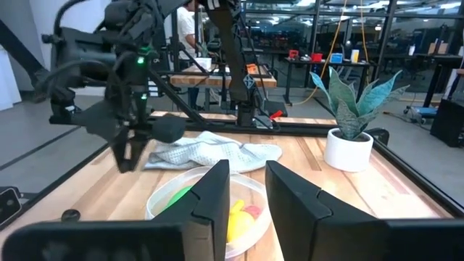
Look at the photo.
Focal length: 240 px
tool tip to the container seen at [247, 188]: 316 millimeters
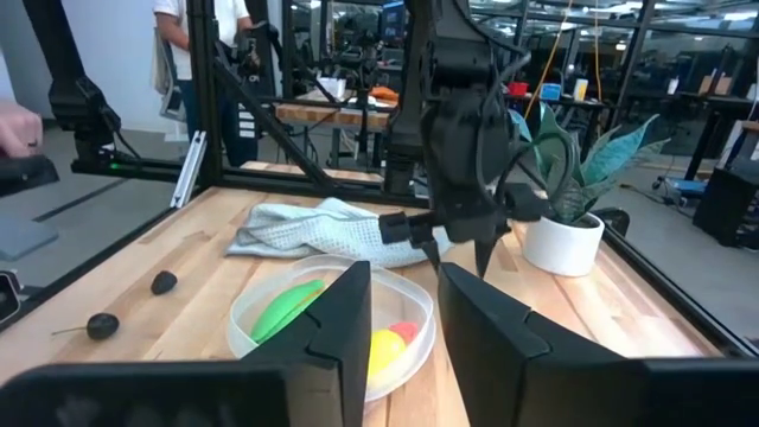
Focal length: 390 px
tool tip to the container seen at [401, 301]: 324 millimeters
